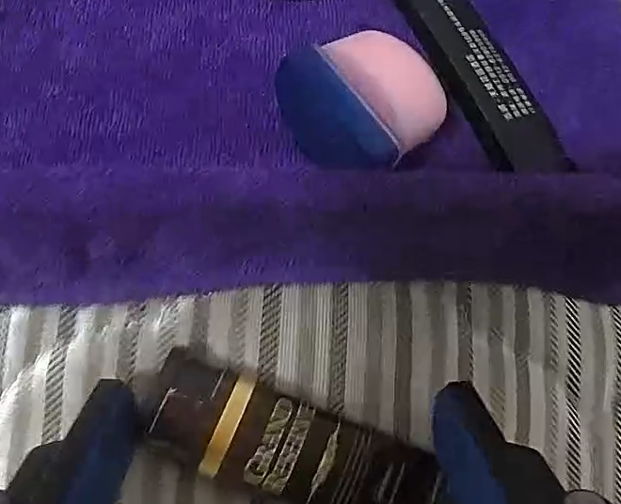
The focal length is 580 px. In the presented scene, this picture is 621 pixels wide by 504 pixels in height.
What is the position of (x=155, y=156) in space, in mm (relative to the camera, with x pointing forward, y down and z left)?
(137, -23, 38)

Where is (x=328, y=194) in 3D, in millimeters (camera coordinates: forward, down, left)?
(105, -11, -3)

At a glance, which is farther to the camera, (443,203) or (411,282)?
(411,282)

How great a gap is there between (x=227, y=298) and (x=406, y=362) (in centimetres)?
4.4

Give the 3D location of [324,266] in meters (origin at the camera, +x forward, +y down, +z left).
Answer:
(0.125, 0.003, -0.003)

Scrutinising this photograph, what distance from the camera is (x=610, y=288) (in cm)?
14.1

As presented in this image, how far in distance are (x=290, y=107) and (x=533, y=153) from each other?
0.065 meters

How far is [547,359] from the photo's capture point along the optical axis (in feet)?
0.456

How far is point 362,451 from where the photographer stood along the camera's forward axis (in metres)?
0.115

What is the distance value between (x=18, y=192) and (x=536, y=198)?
0.330 ft

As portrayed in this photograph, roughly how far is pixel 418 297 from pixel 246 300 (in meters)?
0.041

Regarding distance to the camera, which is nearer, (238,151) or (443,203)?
(443,203)

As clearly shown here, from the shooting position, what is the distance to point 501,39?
0.566 feet

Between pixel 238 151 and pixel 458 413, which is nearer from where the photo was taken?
pixel 458 413

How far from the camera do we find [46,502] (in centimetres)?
7.3

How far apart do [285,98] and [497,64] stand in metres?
0.063

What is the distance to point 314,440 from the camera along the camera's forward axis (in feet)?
0.375

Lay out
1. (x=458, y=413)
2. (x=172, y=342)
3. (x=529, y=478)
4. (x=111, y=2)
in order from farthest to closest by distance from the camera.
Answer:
(x=111, y=2), (x=172, y=342), (x=458, y=413), (x=529, y=478)

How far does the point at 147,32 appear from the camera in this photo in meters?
0.151

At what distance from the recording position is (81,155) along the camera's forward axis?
134 mm

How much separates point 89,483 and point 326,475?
1.91 inches

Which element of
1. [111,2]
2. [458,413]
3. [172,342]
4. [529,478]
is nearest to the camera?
[529,478]

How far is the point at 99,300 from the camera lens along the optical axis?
0.124 metres
